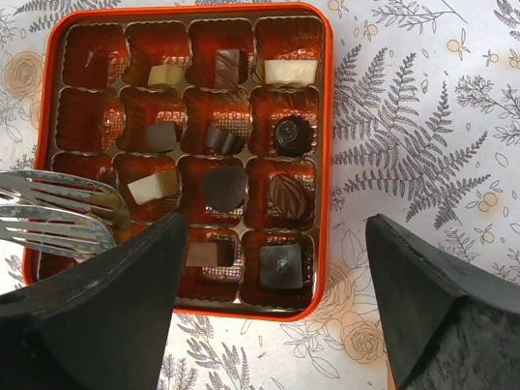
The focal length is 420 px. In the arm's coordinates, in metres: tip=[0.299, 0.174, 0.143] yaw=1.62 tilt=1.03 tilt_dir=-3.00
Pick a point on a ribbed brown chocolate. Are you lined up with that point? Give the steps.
Ribbed brown chocolate: pixel (286, 191)
Going straight down, the gripper lands at: (304, 228)
Gap right in the picture ~ -0.015 m
Gap up in the picture ~ 0.025 m
Picture right, in the arm's axes = (cos(yaw), sin(yaw)) = (cos(1.62), sin(1.62)) = (-0.049, 0.999)
Picture up, in the arm's axes = (-sin(yaw), cos(yaw)) = (-0.999, -0.049)
Move = gap right * picture right + gap up * picture up = -0.015 * (-0.049, 0.999) + 0.025 * (-0.999, -0.049) = (-0.024, -0.016) m
Target = tip + move = (0.299, 0.174) + (-0.024, -0.016) = (0.275, 0.158) m
Length of the move = sqrt((-0.024)**2 + (-0.016)**2) = 0.029 m
Lined up (within 0.02 m)? 0.029 >= 0.02, so no
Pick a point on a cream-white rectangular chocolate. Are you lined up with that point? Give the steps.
Cream-white rectangular chocolate: pixel (152, 187)
Going straight down, the gripper lands at: (304, 228)
Gap right in the picture ~ -0.099 m
Gap up in the picture ~ 0.027 m
Picture right, in the arm's axes = (cos(yaw), sin(yaw)) = (cos(1.62), sin(1.62)) = (-0.049, 0.999)
Picture up, in the arm's axes = (-sin(yaw), cos(yaw)) = (-0.999, -0.049)
Move = gap right * picture right + gap up * picture up = -0.099 * (-0.049, 0.999) + 0.027 * (-0.999, -0.049) = (-0.022, -0.100) m
Target = tip + move = (0.299, 0.174) + (-0.022, -0.100) = (0.277, 0.074) m
Length of the move = sqrt((-0.022)**2 + (-0.100)**2) = 0.102 m
Lined up (within 0.02 m)? 0.102 >= 0.02, so no
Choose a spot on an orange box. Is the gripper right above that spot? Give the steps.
Orange box: pixel (109, 44)
Going straight down, the gripper lands at: (304, 228)
Gap right in the picture ~ -0.138 m
Gap up in the picture ~ 0.130 m
Picture right, in the arm's axes = (cos(yaw), sin(yaw)) = (cos(1.62), sin(1.62)) = (-0.049, 0.999)
Picture up, in the arm's axes = (-sin(yaw), cos(yaw)) = (-0.999, -0.049)
Move = gap right * picture right + gap up * picture up = -0.138 * (-0.049, 0.999) + 0.130 * (-0.999, -0.049) = (-0.123, -0.144) m
Target = tip + move = (0.299, 0.174) + (-0.123, -0.144) = (0.176, 0.030) m
Length of the move = sqrt((-0.123)**2 + (-0.144)**2) = 0.189 m
Lined up (within 0.02 m)? 0.189 >= 0.02, so no
